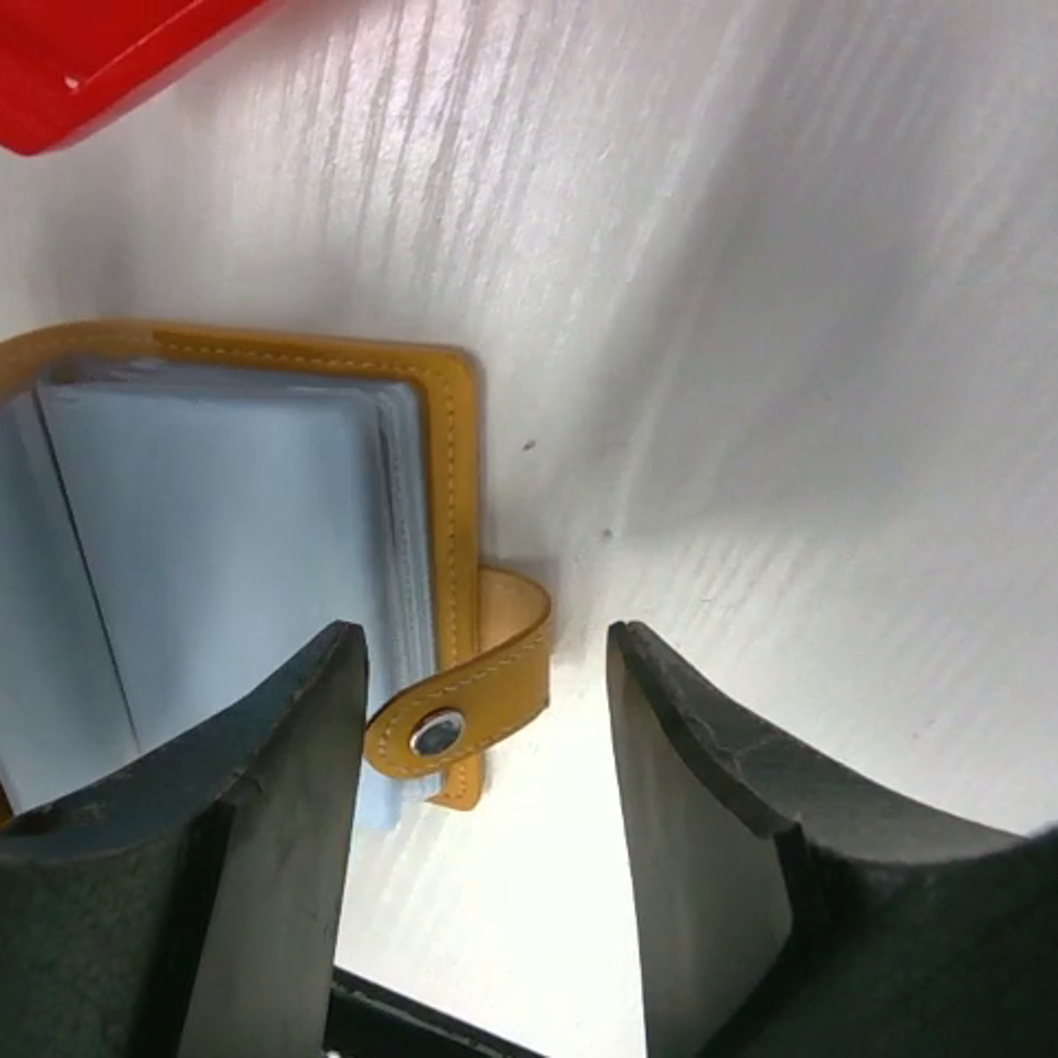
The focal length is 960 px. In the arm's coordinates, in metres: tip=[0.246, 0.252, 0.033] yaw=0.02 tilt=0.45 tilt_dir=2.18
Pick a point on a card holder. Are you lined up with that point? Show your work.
Card holder: pixel (150, 494)
Going straight down, the gripper lands at: (524, 553)
Offset right in the image ≈ -0.057 m
Offset up in the image ≈ 0.017 m
Image right, in the arm's axes = (cos(yaw), sin(yaw)) = (cos(0.02), sin(0.02)) = (1.000, 0.020)
Image up, in the arm's axes = (-sin(yaw), cos(yaw)) = (-0.020, 1.000)
Move = offset right × image right + offset up × image up = -0.057 × (1.000, 0.020) + 0.017 × (-0.020, 1.000) = (-0.057, 0.016) m
New position = tip + move = (0.246, 0.252) + (-0.057, 0.016) = (0.189, 0.268) m
Length of the move = √((-0.057)² + 0.016²) = 0.059 m
Lined up (within 0.02 m)? 0.059 ≥ 0.02, so no
